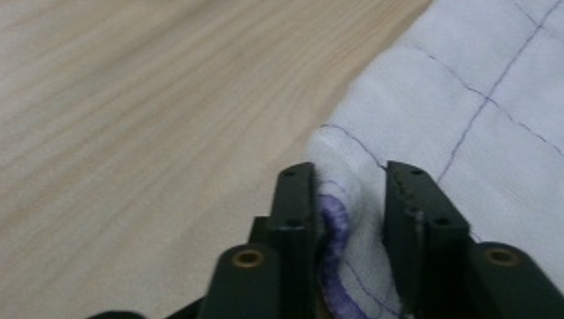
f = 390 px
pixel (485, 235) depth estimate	10 centimeters.
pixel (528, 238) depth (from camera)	10 centimeters.
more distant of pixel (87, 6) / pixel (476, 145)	Pixel (87, 6).
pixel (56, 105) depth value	13 centimeters.
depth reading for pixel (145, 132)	13 centimeters.
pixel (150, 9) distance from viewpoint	15 centimeters.
